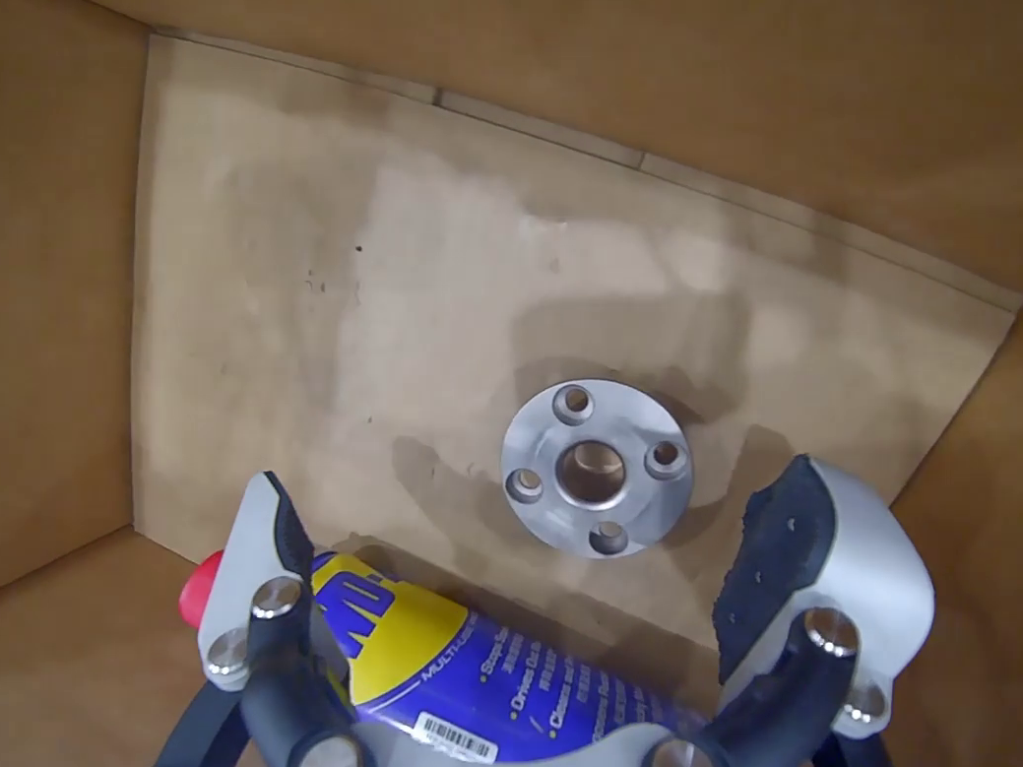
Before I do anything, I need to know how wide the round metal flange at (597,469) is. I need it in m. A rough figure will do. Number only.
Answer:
0.06
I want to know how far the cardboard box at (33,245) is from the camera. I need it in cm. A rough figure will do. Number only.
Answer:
15
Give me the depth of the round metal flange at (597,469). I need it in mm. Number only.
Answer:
140
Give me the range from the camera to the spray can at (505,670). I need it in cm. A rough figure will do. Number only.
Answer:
15
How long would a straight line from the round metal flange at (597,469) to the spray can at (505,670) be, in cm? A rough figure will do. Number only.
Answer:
7
